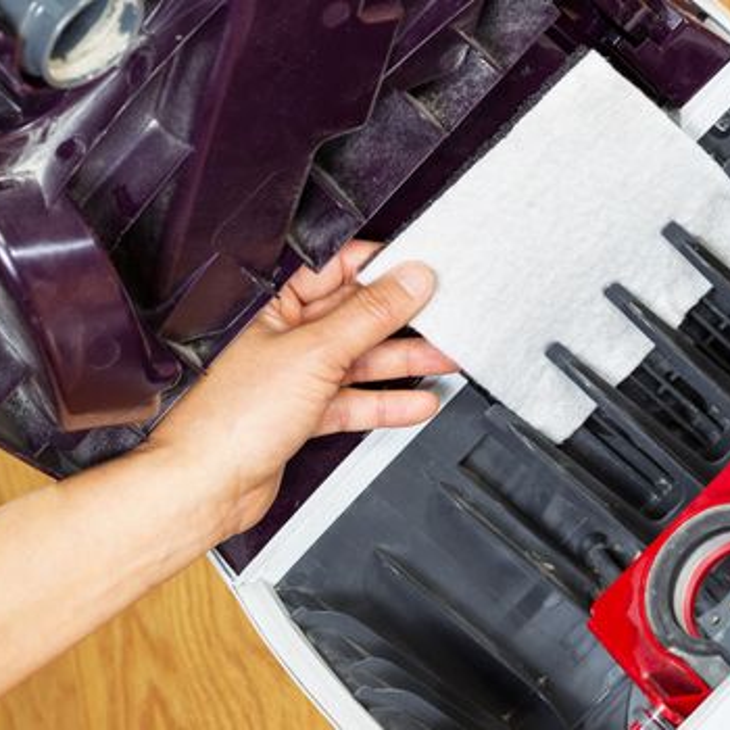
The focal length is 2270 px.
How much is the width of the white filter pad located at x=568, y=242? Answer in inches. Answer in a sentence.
Measured across, the white filter pad located at x=568, y=242 comes to 5.0in.
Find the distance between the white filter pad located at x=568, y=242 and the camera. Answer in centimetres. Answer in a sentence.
The white filter pad located at x=568, y=242 appears at a camera distance of 92.1cm.
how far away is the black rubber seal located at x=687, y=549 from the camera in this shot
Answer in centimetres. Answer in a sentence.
The camera is separated from the black rubber seal located at x=687, y=549 by 87.5cm.
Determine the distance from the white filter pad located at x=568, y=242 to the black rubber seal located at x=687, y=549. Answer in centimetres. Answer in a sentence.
Taking depth into account, the white filter pad located at x=568, y=242 and the black rubber seal located at x=687, y=549 are 13.6cm apart.
